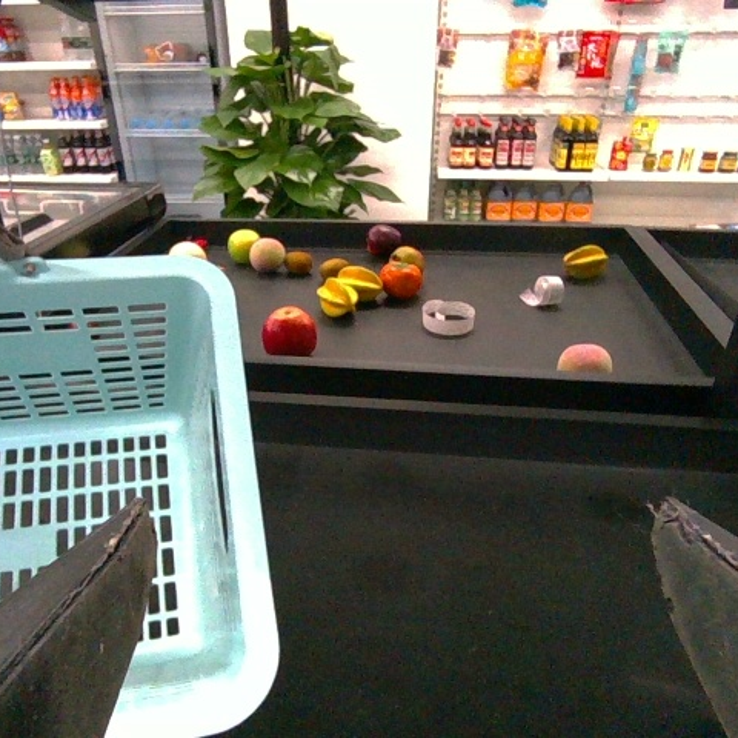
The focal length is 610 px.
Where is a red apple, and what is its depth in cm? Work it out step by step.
Position in the image: (288, 329)
Endpoints: (262, 331), (317, 331)
Span in pixels = 317 - 262 = 55 px
True span ≈ 9.5 cm
Depth = focal length · true span / span in pixels = 610 · 9.5 / 55 = 105.4 cm
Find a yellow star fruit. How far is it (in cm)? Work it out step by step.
Position in the image: (340, 297)
Endpoints: (323, 312), (349, 286)
Span in pixels = √((349 - 323)² + (312 - 286)²) = 37 px
True span ≈ 7.3 cm
Depth = focal length · true span / span in pixels = 610 · 7.3 / 37 = 120.4 cm
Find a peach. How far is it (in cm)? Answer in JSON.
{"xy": [585, 359], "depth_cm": 95.1}
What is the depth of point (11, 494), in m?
0.493
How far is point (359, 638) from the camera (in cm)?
59.0
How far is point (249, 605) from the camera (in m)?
0.303
